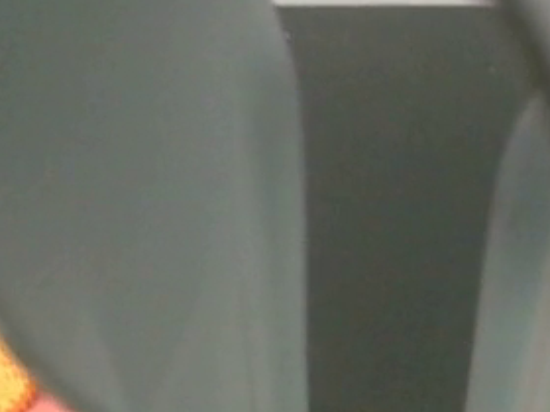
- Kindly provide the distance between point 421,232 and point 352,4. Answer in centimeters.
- Close to 27.3 centimeters.
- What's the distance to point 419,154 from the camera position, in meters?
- The depth is 0.502 meters.
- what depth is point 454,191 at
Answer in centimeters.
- Maybe 47.2 centimeters.
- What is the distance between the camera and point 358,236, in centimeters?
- Approximately 46.1 centimeters.
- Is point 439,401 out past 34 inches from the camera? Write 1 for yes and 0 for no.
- 0
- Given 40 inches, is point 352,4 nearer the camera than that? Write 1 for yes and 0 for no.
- 1
